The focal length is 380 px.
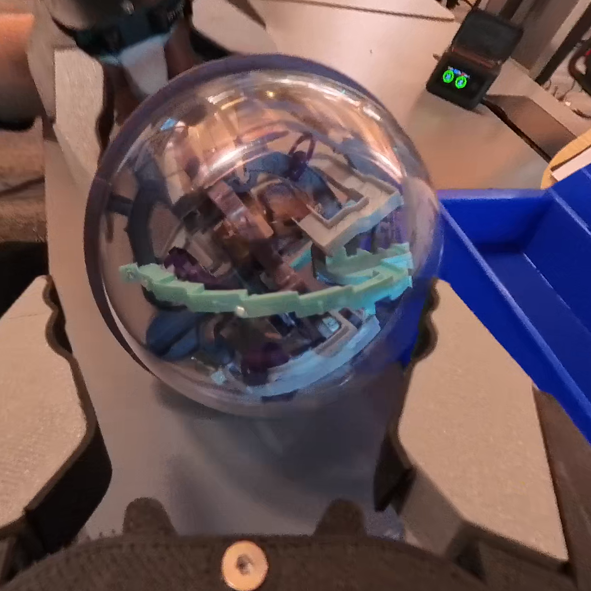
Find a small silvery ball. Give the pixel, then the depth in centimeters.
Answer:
(240, 309), 12.0 centimeters

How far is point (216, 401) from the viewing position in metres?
0.14

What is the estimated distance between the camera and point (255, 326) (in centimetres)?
13.2

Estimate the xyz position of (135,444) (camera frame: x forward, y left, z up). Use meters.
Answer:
(0.194, 0.087, -0.080)

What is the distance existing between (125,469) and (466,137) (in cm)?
53.3

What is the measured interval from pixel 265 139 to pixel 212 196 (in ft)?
0.09

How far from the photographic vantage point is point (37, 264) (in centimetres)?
40.9

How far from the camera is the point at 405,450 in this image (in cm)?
7.2

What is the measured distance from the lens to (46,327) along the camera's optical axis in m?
0.09

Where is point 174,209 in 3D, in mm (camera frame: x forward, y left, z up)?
(131, 44, 30)

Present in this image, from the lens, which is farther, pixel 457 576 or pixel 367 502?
pixel 367 502

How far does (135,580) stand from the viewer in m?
0.04

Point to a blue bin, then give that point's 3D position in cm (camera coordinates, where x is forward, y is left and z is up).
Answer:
(577, 280), at (36.5, -23.4, 1.2)

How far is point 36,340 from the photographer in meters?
0.09

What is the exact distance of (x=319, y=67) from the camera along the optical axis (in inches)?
5.80

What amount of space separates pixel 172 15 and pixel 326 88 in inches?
5.22

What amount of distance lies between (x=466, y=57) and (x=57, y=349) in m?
0.63
